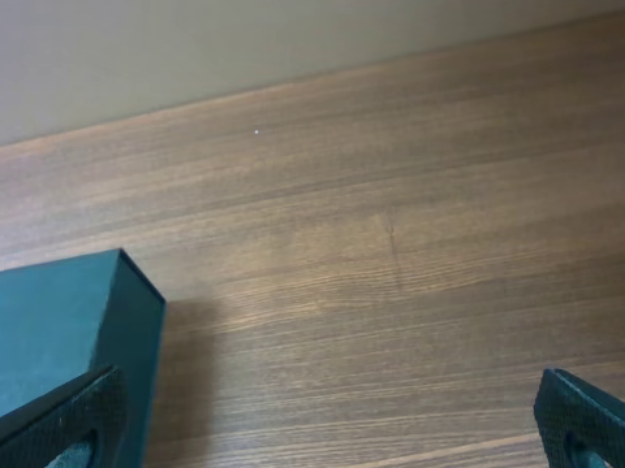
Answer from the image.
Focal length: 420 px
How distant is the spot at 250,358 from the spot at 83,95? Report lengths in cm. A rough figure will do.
47 cm

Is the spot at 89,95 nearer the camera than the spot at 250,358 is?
no

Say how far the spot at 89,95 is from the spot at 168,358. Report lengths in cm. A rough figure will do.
43 cm

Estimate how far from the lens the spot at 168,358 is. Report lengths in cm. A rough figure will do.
36 cm

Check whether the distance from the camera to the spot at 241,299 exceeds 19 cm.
yes

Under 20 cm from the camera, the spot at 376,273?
no

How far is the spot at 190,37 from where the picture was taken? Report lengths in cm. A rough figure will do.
55 cm

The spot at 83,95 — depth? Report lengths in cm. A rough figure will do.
60 cm

